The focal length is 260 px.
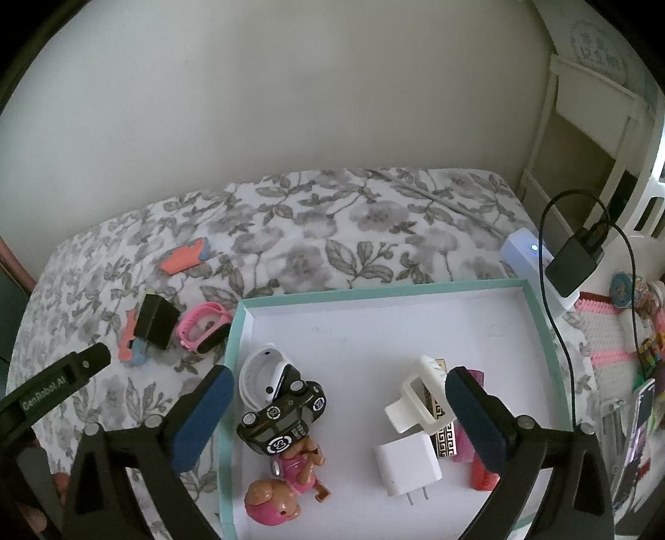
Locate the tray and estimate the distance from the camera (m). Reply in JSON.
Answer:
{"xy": [416, 290], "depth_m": 0.229}

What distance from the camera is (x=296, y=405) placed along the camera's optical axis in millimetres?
169

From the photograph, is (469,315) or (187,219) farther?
(187,219)

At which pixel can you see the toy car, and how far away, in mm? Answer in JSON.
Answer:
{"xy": [283, 416], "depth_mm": 163}

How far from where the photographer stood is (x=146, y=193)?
16.75 inches

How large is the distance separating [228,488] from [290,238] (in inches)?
11.11

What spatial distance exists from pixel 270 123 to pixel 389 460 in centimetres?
47.4

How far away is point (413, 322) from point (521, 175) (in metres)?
0.45

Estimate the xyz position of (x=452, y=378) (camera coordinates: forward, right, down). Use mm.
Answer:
(93, 47, 35)

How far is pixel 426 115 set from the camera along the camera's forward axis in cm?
33.5

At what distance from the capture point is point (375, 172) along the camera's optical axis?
1.235ft

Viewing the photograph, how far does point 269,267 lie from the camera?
281 mm

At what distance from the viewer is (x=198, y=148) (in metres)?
0.37

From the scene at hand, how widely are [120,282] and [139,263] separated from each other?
0.152ft

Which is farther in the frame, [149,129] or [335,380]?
[149,129]

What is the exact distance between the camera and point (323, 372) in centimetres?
21.4

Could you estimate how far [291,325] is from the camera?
0.24 meters

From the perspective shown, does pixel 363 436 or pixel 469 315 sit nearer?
pixel 363 436

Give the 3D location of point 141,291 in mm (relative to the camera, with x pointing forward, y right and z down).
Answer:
(288, -279, -2)
